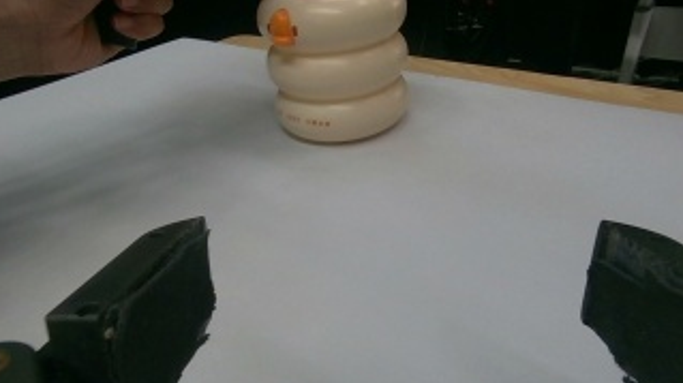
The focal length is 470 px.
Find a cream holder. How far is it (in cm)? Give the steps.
Location: (337, 58)
Opposite edges: (271, 74), (405, 45)
Size in the image = √((405 - 271)² + (74 - 45)²) = 137 px
Physical size ≈ 9.5 cm
Distance = focal length · physical size / size in the image = 470 · 9.5 / 137 = 32.6 cm
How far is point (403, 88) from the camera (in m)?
0.343
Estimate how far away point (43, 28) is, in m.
0.243
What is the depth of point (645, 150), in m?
0.292
